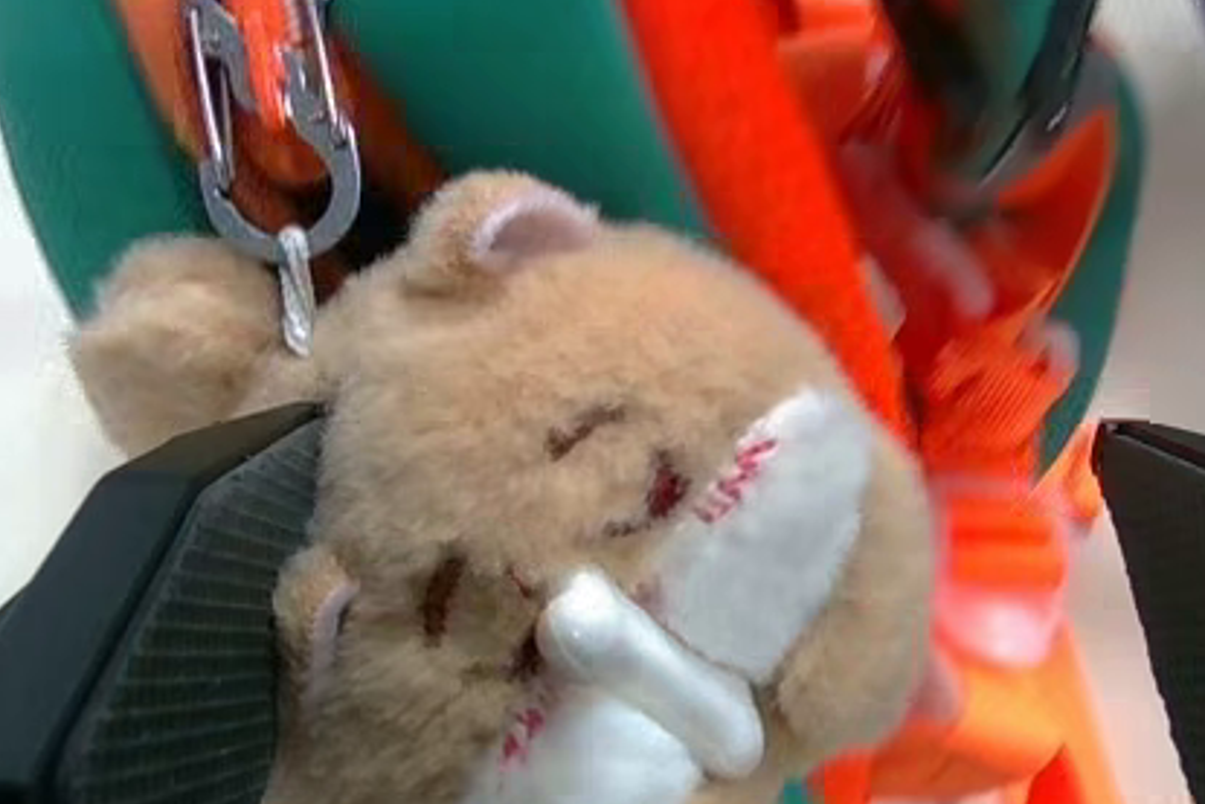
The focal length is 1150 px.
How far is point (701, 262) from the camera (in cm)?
10.2
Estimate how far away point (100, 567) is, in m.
0.069
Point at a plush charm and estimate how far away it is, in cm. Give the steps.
Location: (611, 581)
Opposite edges: (282, 660), (923, 482)
Size in pixels = sqrt((923 - 282)^2 + (660 - 482)^2) = 665 px
Real size ≈ 5.6 cm
Depth = focal length * real size / size in pixels = 1150 * 5.6 / 665 = 9.7 cm
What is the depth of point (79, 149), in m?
0.121
